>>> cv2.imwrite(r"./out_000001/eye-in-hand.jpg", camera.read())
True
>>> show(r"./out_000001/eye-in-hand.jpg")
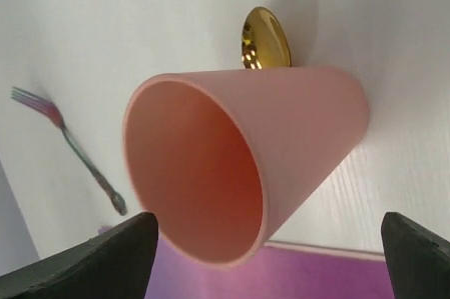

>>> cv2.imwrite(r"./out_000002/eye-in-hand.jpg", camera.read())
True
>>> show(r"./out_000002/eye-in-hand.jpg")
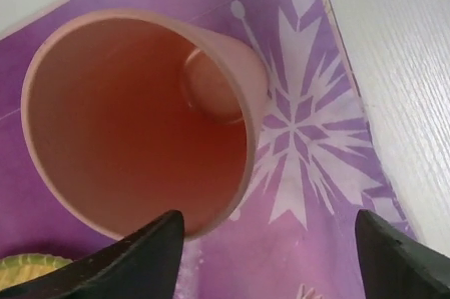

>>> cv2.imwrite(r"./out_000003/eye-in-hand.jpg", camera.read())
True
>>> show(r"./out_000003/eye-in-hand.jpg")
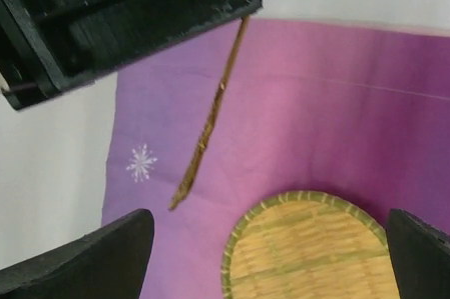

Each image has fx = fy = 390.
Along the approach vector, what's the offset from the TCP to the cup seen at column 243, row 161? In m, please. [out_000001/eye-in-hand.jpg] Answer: 0.071 m from the fingertips.
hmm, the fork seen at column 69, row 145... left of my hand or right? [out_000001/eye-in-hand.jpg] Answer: Looks like left.
